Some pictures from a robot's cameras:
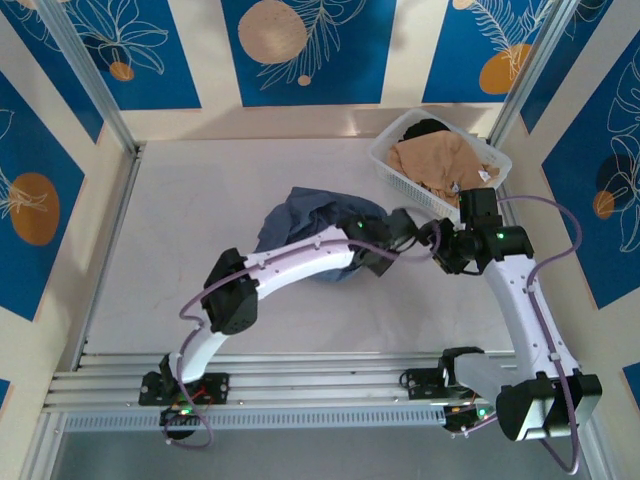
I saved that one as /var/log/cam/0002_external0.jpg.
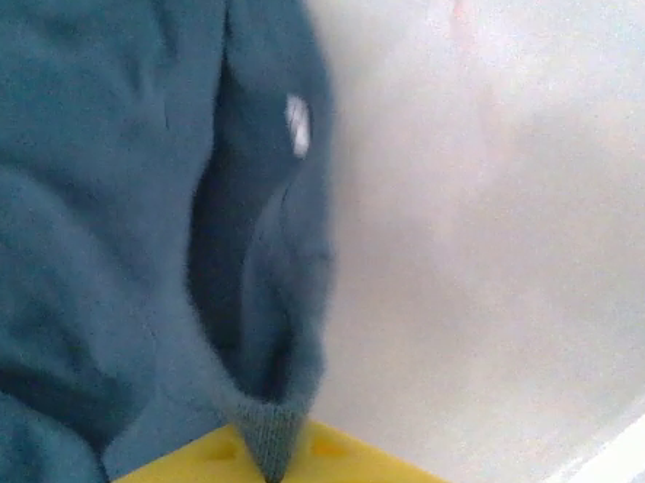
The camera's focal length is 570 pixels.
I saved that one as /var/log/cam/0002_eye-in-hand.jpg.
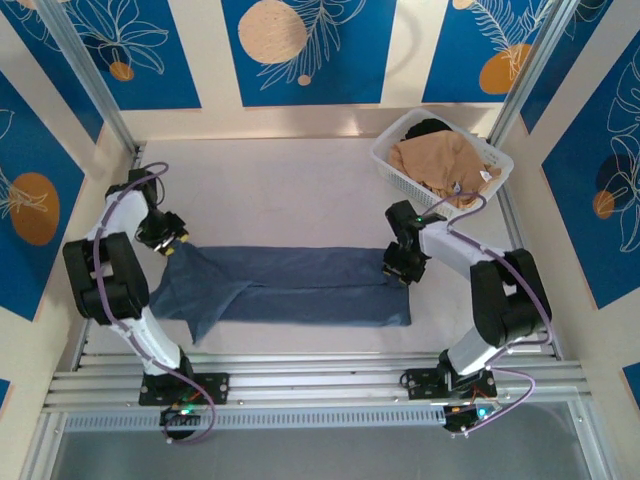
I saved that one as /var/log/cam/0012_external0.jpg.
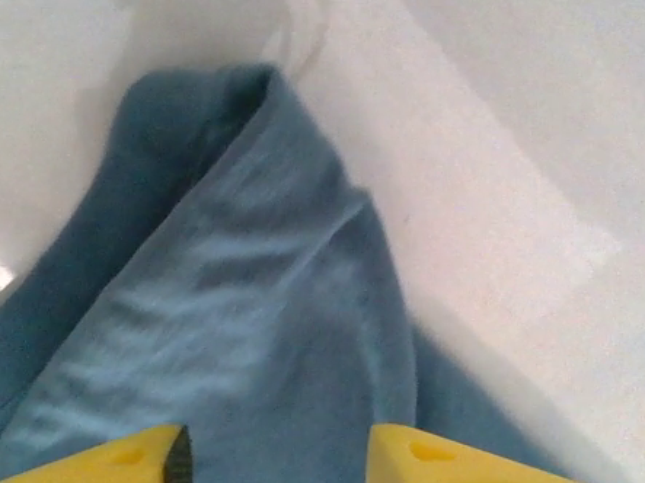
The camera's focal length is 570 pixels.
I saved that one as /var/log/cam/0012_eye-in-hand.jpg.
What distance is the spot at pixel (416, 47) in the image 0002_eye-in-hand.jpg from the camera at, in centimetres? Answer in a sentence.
It's 20.5 cm away.
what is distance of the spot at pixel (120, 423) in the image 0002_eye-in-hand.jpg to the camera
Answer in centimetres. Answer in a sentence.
The camera is 19.8 cm from the spot at pixel (120, 423) in the image 0002_eye-in-hand.jpg.
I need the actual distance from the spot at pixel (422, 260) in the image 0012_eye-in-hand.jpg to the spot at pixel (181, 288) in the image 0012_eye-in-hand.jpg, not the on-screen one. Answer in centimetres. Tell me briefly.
roughly 6.7 cm
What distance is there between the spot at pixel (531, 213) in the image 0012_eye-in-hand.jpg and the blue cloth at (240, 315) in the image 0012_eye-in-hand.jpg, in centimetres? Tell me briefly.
approx 8.1 cm
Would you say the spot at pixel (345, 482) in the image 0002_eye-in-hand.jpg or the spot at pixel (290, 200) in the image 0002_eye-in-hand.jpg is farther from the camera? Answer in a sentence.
My answer is the spot at pixel (290, 200) in the image 0002_eye-in-hand.jpg.
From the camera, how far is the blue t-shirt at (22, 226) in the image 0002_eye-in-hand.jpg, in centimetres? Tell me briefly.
20.4 cm, roughly.
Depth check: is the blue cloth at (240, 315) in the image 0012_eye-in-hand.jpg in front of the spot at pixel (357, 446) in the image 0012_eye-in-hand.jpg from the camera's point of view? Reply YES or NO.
YES.
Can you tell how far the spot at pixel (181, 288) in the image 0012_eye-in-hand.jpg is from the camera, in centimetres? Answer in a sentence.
The depth is 11.4 cm.
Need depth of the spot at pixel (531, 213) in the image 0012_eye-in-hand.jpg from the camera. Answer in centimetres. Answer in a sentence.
It's 15.4 cm away.
